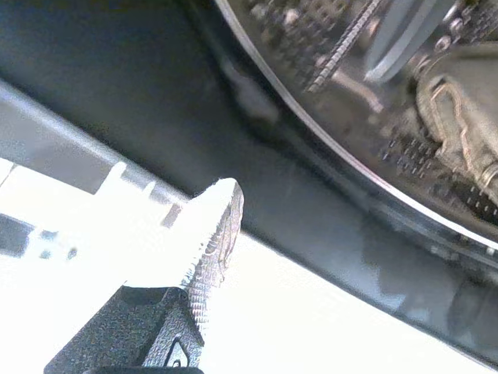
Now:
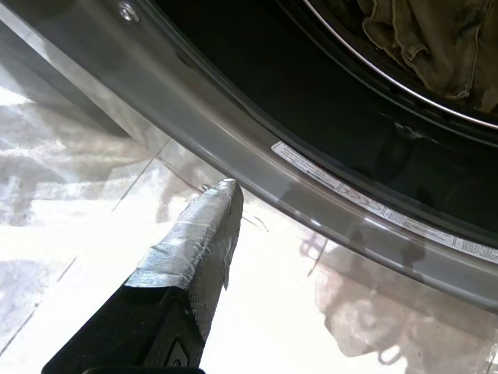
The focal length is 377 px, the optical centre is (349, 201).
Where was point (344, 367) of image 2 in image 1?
out of view
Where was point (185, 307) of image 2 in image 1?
on the gripper
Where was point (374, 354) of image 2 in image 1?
out of view
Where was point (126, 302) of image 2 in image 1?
on the gripper
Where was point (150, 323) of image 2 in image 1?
on the gripper
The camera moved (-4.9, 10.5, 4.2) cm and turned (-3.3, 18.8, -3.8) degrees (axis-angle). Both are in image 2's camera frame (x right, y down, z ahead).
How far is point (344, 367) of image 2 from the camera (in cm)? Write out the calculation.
In image 1: out of view, so can't triangulate
Depth ≈ 60.5 cm
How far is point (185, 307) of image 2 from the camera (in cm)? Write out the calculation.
In image 1: it moves with the camera, so can't triangulate
Depth ≈ 7.7 cm
